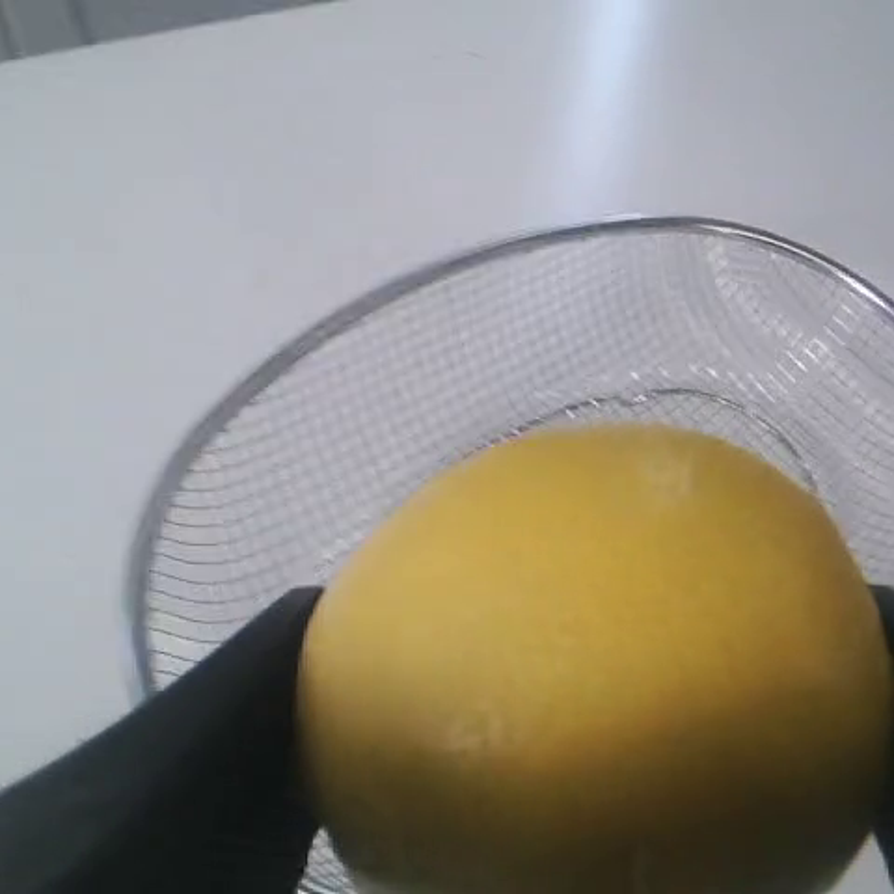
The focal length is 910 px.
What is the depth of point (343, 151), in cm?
49.1
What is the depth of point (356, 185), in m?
0.475
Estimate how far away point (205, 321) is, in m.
0.403
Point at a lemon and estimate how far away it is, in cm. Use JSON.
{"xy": [595, 671], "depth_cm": 8.1}
